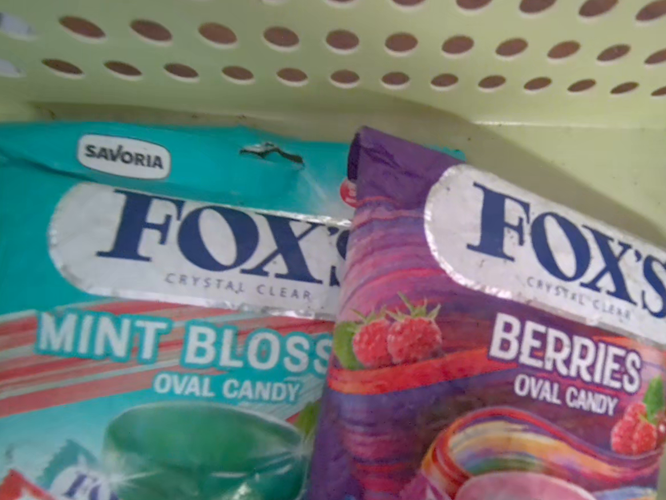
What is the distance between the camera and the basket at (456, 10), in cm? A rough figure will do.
9
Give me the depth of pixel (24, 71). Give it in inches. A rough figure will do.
5
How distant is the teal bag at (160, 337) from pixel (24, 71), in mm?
69
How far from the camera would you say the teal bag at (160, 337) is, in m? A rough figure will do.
0.11
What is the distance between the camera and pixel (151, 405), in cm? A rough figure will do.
11
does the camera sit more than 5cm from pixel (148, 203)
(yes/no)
Yes.
